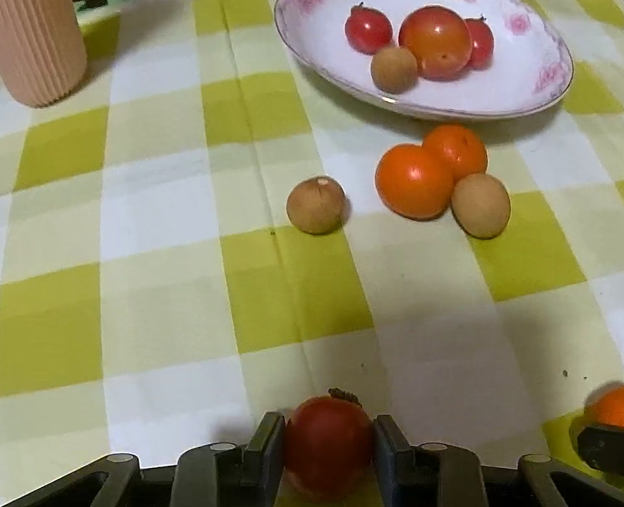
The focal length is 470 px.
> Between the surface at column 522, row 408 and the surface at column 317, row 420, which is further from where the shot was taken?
surface at column 522, row 408
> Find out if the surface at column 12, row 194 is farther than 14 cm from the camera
Yep
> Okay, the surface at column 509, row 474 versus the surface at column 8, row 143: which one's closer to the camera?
surface at column 509, row 474
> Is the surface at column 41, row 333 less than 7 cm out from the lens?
Nope
